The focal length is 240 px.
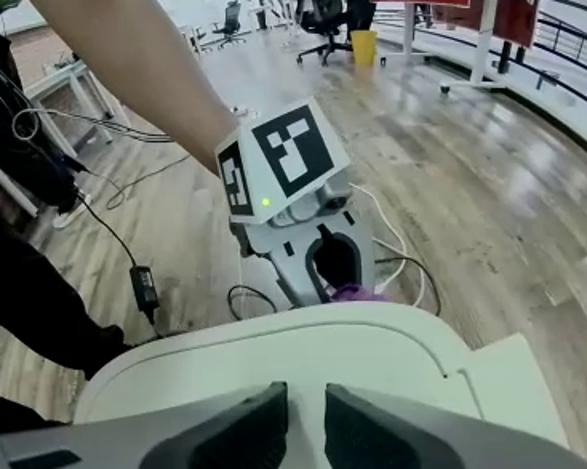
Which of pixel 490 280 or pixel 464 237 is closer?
pixel 490 280

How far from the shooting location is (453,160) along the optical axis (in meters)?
0.85

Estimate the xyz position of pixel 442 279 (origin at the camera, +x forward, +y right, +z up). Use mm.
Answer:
(543, 378, -106)

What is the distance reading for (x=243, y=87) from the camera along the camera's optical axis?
1.98m

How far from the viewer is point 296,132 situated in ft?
0.55

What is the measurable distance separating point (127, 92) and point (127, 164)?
1560mm

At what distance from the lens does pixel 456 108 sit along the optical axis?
3.886ft

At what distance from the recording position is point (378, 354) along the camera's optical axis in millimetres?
118

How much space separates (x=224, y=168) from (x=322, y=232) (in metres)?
0.10

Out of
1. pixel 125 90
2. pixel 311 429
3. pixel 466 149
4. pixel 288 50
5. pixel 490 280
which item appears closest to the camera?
pixel 311 429

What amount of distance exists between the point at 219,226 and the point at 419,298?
652 mm

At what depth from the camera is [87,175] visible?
1523mm

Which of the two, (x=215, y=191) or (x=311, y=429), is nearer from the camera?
(x=311, y=429)

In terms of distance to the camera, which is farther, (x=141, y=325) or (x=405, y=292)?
(x=141, y=325)

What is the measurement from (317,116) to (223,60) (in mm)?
4319

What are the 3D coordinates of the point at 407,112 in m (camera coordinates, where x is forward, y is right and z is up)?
(1.180, 0.598, 0.669)

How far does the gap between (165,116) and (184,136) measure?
1.09 inches

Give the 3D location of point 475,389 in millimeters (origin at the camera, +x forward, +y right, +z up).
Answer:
(89, 94, -77)

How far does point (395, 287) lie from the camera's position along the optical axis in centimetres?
55.4

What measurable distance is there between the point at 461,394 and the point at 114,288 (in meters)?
0.95

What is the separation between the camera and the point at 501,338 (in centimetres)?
41.2

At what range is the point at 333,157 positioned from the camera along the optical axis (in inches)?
7.32

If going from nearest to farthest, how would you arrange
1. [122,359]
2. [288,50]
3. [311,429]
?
[311,429] → [122,359] → [288,50]
